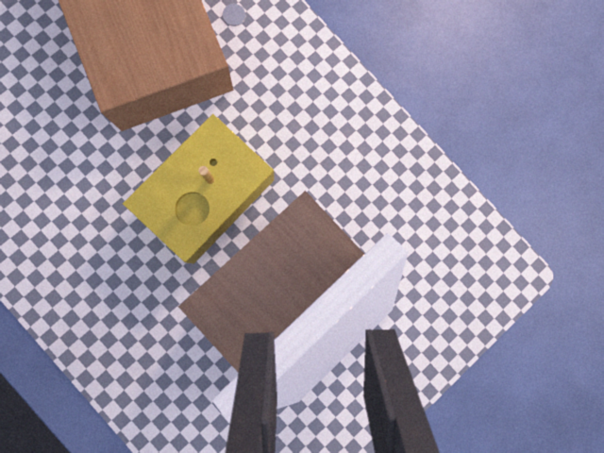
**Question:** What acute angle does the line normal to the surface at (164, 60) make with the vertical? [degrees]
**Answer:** 0

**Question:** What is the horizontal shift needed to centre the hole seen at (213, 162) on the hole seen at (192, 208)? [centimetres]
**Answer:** 4.1

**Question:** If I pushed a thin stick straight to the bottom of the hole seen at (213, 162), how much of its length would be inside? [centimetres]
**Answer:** 0.8

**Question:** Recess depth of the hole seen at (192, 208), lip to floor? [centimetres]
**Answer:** 0.7

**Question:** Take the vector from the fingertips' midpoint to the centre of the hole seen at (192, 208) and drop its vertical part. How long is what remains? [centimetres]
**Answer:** 10.5

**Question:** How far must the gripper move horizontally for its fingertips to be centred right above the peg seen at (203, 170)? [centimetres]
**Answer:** 11.4

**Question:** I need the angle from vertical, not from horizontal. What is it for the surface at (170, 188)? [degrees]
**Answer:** 90

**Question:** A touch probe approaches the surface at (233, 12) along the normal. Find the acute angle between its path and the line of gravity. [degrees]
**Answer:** 0

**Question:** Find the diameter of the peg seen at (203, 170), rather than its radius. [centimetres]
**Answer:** 0.7

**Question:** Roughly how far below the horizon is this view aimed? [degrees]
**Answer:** 84

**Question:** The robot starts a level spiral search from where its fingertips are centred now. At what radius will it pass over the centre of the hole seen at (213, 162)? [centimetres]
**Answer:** 12.6

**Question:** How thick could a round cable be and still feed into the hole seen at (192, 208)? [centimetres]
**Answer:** 2.7

